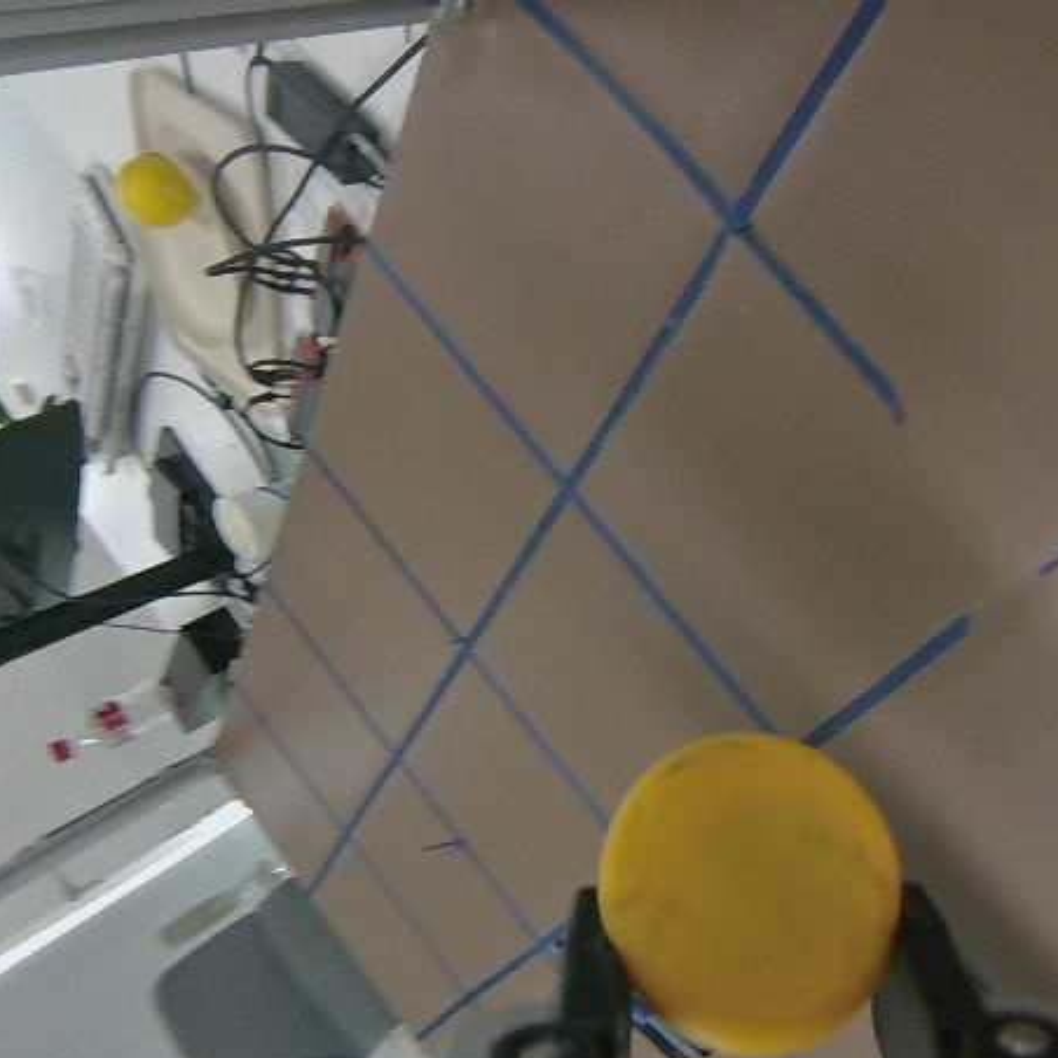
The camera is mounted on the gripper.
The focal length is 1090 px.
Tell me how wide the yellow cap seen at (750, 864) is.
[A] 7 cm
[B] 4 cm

B

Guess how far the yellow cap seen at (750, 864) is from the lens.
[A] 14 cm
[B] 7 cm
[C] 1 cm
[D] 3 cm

A

